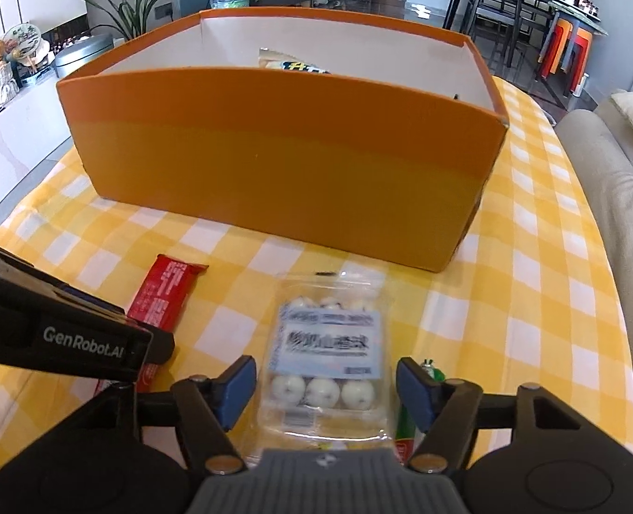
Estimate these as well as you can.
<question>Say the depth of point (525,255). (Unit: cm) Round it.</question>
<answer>24 cm from the camera.</answer>
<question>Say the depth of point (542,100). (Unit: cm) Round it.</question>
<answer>About 168 cm from the camera.</answer>
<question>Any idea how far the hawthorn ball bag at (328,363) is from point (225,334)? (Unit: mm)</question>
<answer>I get 76 mm.</answer>
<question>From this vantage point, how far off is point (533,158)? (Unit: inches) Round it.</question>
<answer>Estimated at 13 in.</answer>
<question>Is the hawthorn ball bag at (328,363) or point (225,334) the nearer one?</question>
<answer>the hawthorn ball bag at (328,363)</answer>
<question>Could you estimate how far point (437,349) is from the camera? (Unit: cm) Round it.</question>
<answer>18 cm, roughly.</answer>
